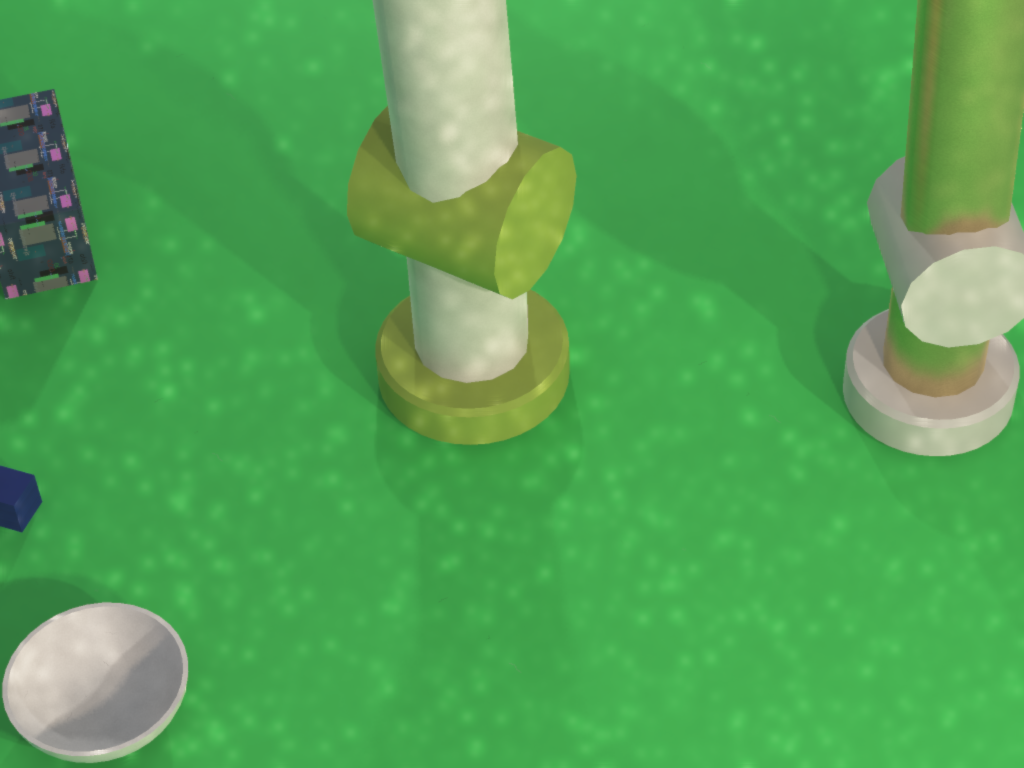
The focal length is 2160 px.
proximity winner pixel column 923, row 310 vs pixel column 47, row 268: pixel column 923, row 310
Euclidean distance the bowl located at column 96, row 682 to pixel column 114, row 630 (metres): 0.03
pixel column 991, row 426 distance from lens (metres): 1.40
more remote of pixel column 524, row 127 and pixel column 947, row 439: pixel column 524, row 127
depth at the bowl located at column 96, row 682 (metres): 1.30
